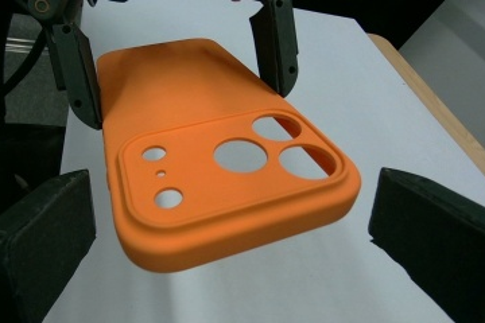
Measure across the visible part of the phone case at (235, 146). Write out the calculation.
Real span ≈ 6.3 cm
Opposite edges: (107, 166), (322, 133)
Span in pixels = √((322 − 107)² + (166 − 133)²) = 218 px
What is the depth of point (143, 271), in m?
0.208
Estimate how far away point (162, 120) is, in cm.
9.7
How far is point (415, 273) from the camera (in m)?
0.092
